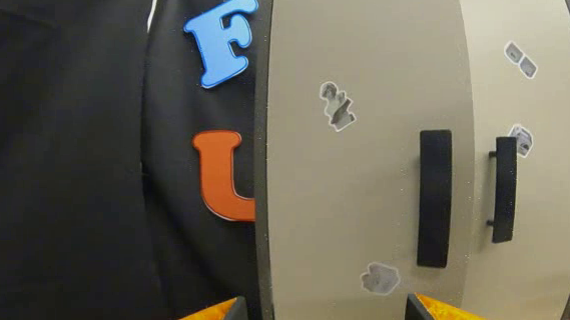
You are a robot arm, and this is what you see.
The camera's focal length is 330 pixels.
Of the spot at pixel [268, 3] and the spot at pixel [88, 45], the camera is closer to the spot at pixel [268, 3].
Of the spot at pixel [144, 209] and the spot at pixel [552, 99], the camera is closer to the spot at pixel [552, 99].
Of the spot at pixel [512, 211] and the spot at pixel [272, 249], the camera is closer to the spot at pixel [512, 211].
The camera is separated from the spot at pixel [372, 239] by 32.0 centimeters.
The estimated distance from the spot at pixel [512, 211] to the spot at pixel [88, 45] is 97.1 centimeters.
